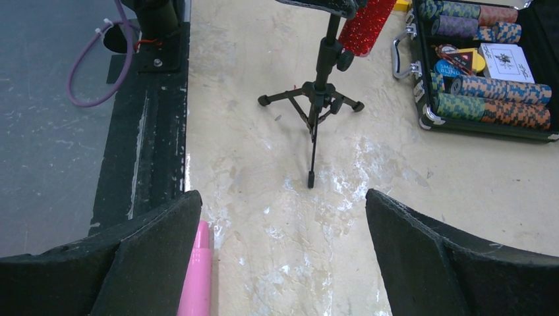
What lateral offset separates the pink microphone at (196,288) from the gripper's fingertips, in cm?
9.2 cm left.
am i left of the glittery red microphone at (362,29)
Yes.
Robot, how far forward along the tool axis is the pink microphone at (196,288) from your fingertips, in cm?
Around 2.9 cm.
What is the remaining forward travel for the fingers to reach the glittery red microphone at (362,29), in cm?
Around 22.0 cm.
